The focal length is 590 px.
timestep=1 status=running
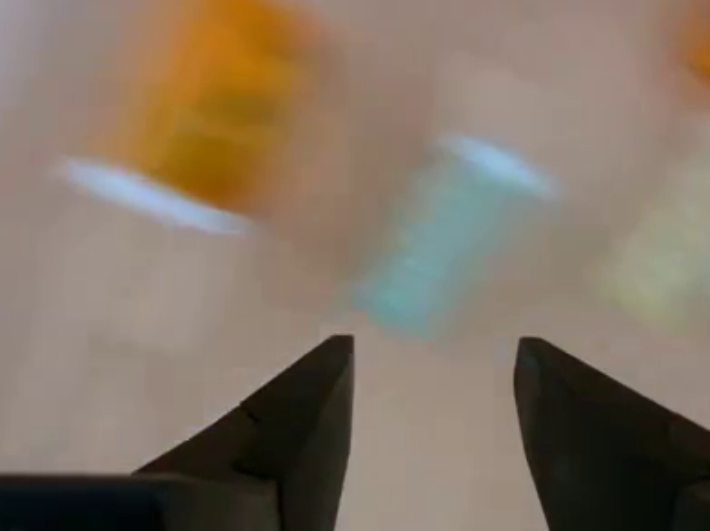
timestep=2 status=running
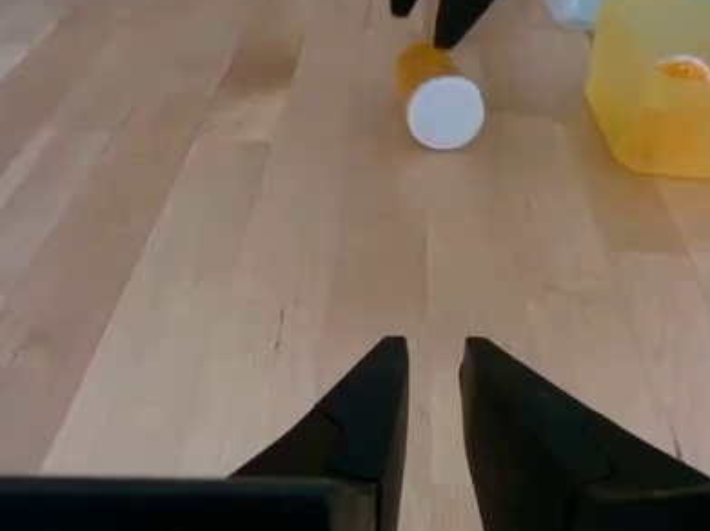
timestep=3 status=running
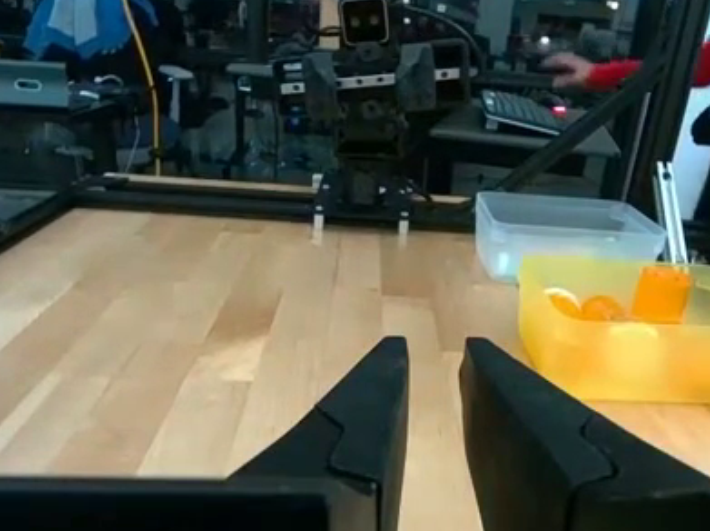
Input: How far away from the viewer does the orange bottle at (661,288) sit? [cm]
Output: 48.7 centimeters, roughly.
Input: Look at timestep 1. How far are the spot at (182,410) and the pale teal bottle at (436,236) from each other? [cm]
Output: Looks like 10.5 centimeters.
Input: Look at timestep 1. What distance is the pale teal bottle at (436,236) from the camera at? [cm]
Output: I'd say 19.1 centimeters.
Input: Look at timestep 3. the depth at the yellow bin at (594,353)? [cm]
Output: Depth: 40.0 centimeters.
